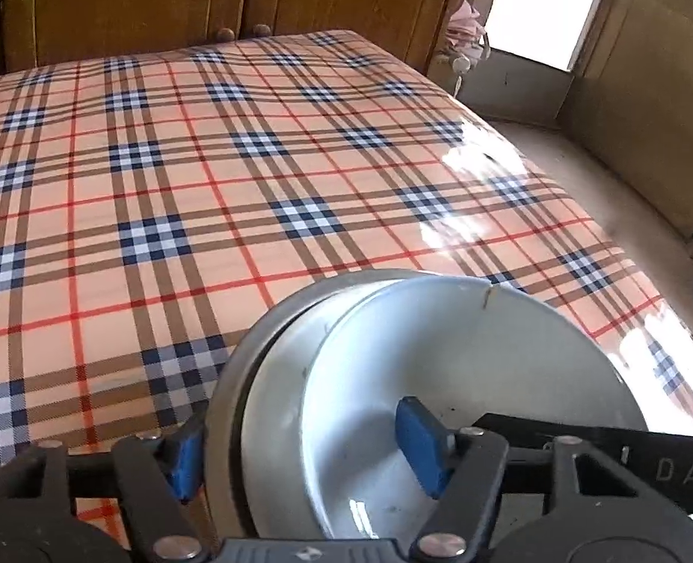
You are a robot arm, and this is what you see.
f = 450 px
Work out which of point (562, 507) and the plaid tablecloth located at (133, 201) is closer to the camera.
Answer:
point (562, 507)
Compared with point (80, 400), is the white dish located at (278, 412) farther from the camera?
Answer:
no
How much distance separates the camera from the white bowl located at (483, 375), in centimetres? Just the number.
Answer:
17.0
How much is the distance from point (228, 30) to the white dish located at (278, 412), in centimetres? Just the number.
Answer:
64.5
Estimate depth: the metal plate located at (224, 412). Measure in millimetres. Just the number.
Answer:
113
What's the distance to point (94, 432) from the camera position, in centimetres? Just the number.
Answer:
15.6
